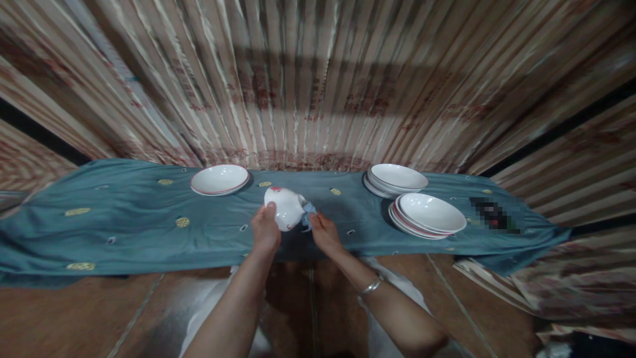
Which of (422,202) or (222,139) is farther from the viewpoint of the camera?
(222,139)

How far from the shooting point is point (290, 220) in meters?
0.35

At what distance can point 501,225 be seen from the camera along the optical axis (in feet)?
1.81

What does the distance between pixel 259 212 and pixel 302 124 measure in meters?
0.81

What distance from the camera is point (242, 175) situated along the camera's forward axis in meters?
0.51

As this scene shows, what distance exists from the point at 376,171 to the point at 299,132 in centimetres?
65.1

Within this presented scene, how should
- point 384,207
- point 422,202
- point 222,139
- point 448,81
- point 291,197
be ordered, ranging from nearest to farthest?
point 291,197 < point 422,202 < point 384,207 < point 448,81 < point 222,139

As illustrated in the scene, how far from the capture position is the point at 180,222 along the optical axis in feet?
1.35

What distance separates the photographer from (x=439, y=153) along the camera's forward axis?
1.08 metres

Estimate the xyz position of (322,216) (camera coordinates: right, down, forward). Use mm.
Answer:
(21, 101, 358)

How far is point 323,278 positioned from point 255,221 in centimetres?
62.2

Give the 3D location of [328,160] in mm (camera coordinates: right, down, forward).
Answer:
(110, -217, 1134)

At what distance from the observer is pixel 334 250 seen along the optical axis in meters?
0.30

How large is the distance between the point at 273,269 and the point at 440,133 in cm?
135.1

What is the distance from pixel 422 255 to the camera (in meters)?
0.85

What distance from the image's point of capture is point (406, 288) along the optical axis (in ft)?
1.01

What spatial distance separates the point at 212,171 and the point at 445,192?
0.85 metres

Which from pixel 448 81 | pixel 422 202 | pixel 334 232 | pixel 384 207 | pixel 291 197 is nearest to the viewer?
pixel 334 232

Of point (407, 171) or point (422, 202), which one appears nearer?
point (422, 202)

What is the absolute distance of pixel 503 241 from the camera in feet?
1.53

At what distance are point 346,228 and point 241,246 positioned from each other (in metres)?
0.27

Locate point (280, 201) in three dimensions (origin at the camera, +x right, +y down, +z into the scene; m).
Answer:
(-0.069, 0.052, 0.345)

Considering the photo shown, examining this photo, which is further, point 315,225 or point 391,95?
point 391,95
